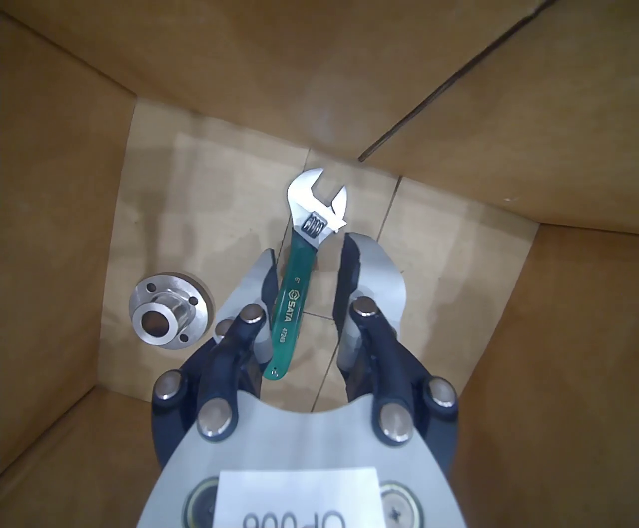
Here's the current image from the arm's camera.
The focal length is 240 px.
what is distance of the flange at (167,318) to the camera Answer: About 0.154 m
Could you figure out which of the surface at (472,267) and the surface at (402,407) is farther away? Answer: The surface at (472,267)
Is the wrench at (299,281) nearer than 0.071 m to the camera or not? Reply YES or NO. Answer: NO
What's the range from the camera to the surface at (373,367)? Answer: About 0.071 m
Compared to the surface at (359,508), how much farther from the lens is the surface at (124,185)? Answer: About 0.128 m
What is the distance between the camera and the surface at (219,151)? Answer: About 0.167 m
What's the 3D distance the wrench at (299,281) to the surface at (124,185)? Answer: About 0.145 m
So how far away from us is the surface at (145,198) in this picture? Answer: About 0.171 m
